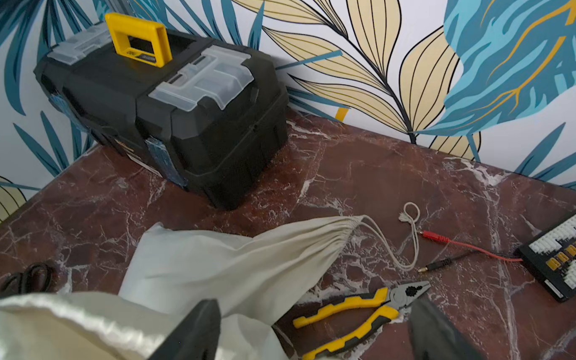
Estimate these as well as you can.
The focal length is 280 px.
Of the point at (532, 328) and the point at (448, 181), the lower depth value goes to the point at (532, 328).
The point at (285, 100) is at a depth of 0.475 m.
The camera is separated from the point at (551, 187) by 0.410 m.
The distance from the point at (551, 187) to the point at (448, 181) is 0.153 m.
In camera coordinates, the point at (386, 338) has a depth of 0.347 m.
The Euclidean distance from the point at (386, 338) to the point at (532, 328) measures 0.171 m.
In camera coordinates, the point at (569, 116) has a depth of 0.352 m.
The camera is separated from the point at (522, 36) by 0.316 m.
